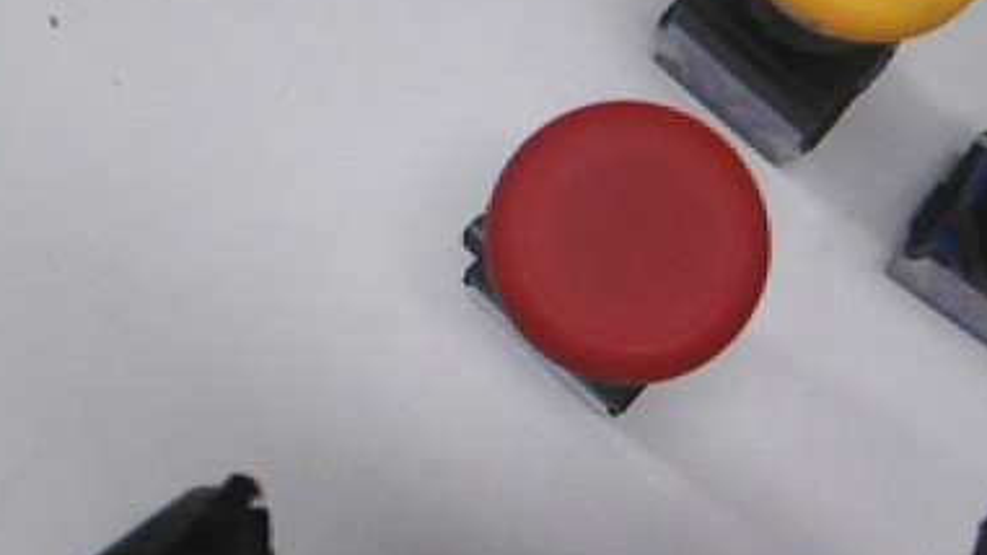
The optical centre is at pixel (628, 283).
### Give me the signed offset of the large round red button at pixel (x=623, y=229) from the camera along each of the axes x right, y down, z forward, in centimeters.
(-0.1, -0.7, 16.8)

